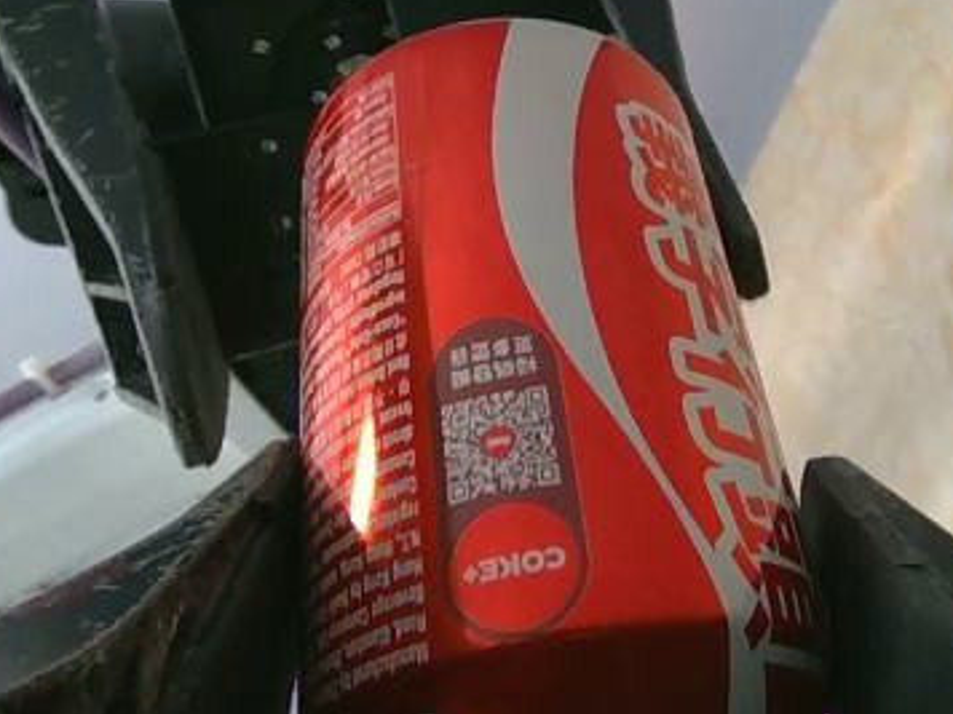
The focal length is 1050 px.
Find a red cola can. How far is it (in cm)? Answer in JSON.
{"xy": [563, 680], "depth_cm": 9.9}
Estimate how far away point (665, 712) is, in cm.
10.0
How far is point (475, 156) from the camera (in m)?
0.14
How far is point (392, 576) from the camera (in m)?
0.11
